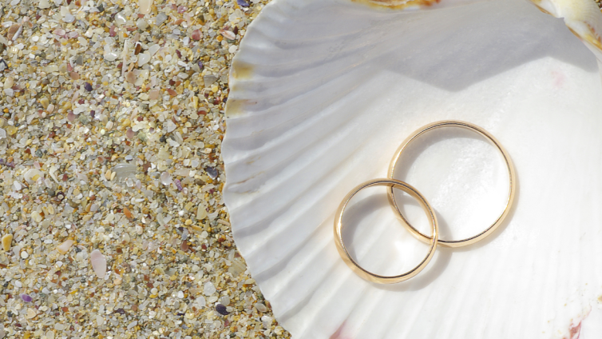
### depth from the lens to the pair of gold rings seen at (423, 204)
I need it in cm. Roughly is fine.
14 centimeters

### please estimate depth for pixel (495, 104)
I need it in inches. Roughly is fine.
6 inches

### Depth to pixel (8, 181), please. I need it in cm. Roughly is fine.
14 centimeters

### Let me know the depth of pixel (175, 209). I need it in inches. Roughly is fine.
6 inches

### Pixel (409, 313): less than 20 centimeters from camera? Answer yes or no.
Yes

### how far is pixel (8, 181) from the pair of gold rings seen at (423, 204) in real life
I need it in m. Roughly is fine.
0.07 meters

